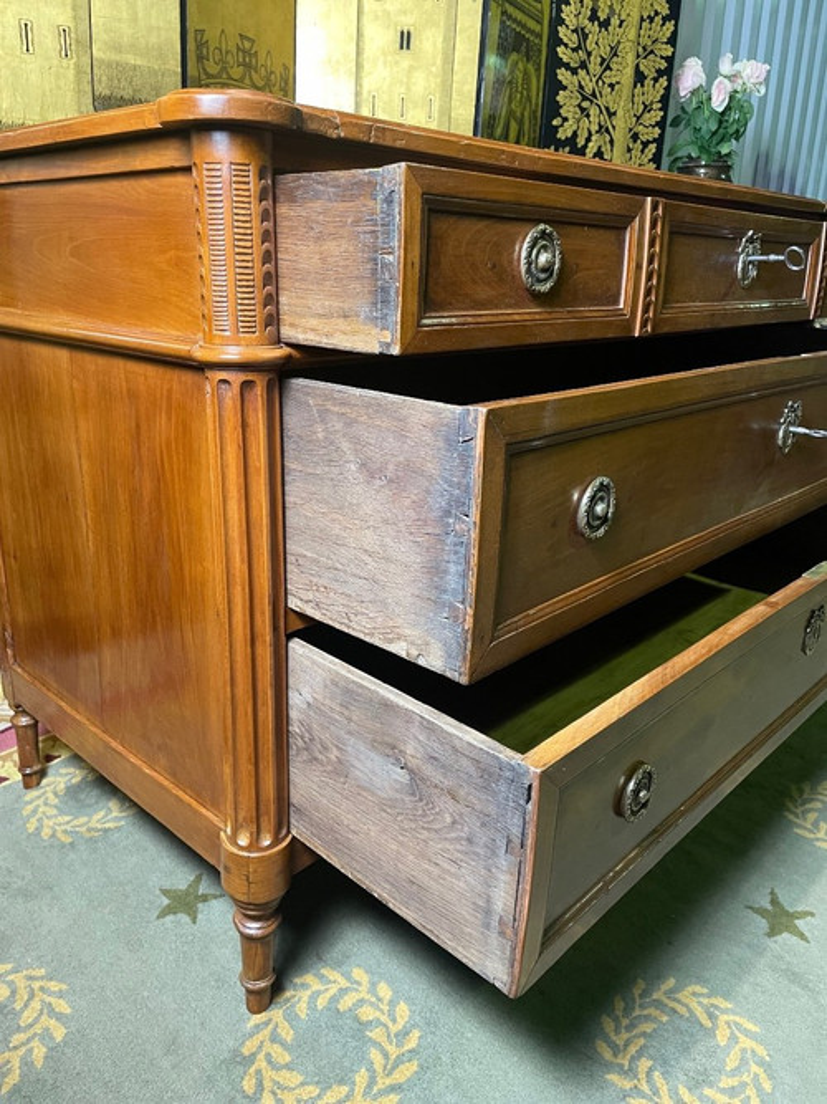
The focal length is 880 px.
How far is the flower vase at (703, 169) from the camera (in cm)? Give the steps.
Edge pixels: (675, 166), (731, 171)
Real size ≈ 8.9 cm
Apparent size = √((731 − 675)² + (171 − 166)²) = 56 px
Depth = focal length × real size / apparent size = 880 × 8.9 / 56 = 139.9 cm
